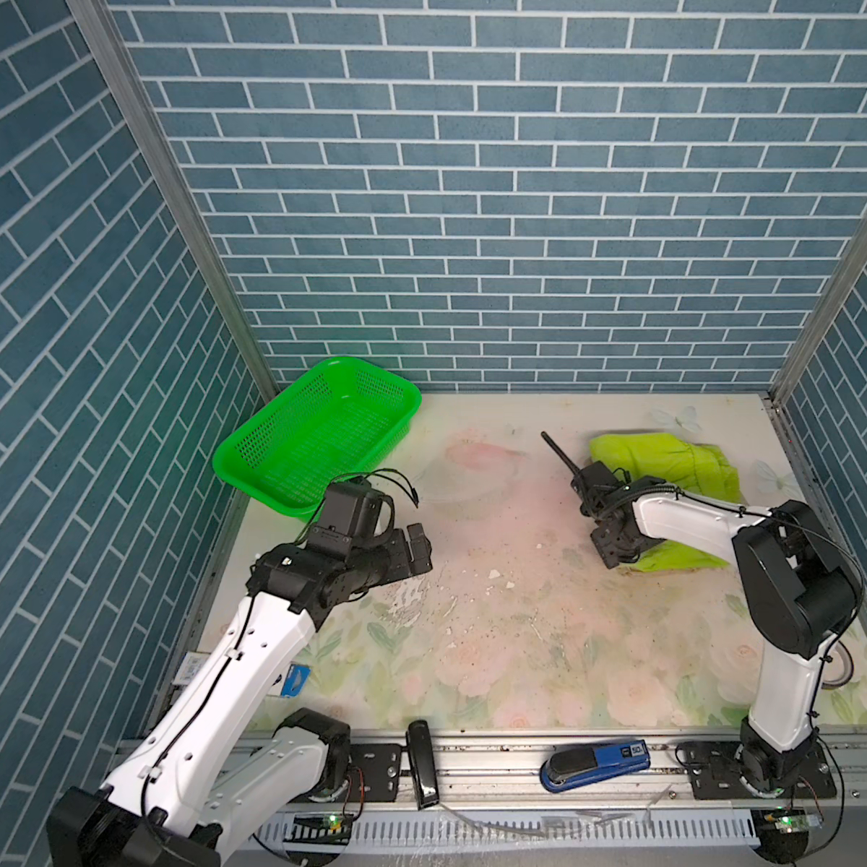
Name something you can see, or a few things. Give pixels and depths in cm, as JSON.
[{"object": "black remote-like device", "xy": [420, 748], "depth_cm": 75.0}, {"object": "blue black stapler", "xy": [572, 765], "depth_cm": 71.2}]
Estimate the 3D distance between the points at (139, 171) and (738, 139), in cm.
95.8
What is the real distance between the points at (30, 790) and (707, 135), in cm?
128.8
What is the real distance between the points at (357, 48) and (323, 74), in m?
0.066
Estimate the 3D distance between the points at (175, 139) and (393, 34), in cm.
39.9
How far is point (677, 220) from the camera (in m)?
0.963
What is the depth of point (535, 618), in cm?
90.5
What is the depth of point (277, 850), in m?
0.696
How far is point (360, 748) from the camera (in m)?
0.767
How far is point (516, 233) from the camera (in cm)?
98.0
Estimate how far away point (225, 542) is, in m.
1.058
